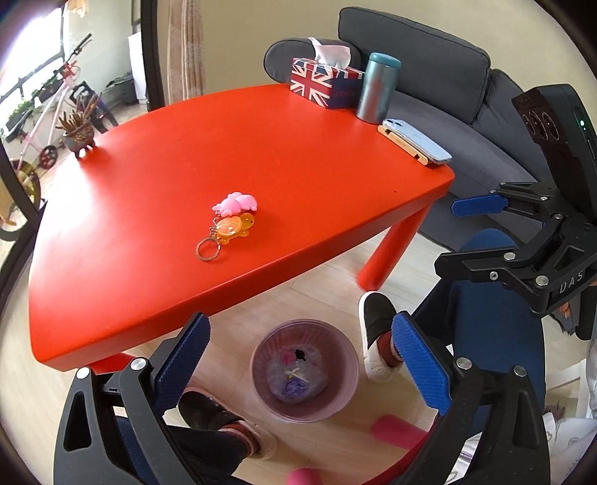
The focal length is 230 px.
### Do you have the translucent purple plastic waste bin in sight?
yep

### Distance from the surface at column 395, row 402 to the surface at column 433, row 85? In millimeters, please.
About 1317 mm, straight-line.

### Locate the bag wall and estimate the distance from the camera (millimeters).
The camera can't see the bag wall from here.

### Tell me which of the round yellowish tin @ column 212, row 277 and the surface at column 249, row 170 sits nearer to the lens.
I can't spot any round yellowish tin.

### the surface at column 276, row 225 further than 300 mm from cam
nope

